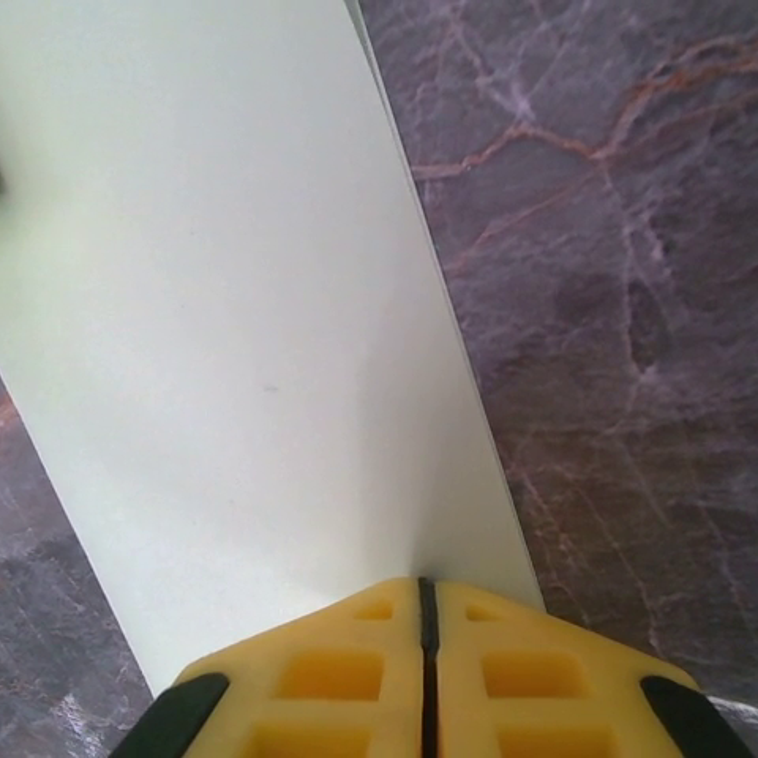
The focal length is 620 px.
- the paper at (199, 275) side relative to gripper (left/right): left
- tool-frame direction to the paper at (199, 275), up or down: up
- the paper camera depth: 3.5 inches
